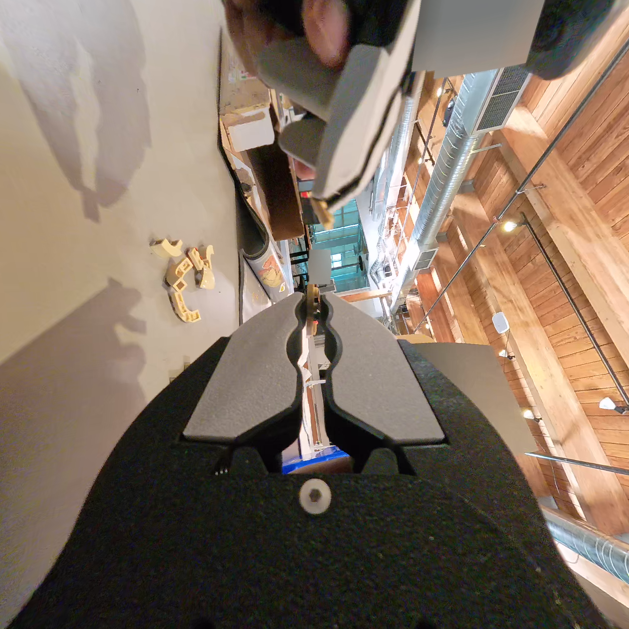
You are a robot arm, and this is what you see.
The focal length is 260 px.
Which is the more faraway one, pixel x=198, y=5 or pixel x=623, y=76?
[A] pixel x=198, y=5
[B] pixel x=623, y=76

B

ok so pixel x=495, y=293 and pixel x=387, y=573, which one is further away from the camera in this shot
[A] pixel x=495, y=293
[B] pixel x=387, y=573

A

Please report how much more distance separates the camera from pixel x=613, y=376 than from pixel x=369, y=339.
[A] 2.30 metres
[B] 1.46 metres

A

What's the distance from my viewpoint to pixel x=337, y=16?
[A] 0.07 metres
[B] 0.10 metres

B

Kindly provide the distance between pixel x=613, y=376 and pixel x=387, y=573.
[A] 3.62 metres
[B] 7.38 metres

A

